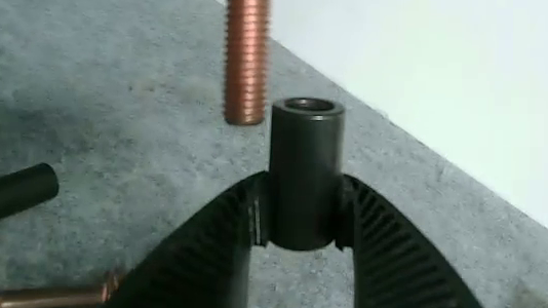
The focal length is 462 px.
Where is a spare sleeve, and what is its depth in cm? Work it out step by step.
Position in the image: (17, 193)
Endpoints: (10, 173), (25, 210)
Apparent size = sqrt((25 - 10)^2 + (210 - 173)^2) = 40 px
True size ≈ 1.8 cm
Depth = focal length * true size / apparent size = 462 * 1.8 / 40 = 20.8 cm
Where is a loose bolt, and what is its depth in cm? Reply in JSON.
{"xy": [47, 301], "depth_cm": 17.6}
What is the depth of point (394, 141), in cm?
43.1
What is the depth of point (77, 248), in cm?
20.6
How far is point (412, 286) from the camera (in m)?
0.09
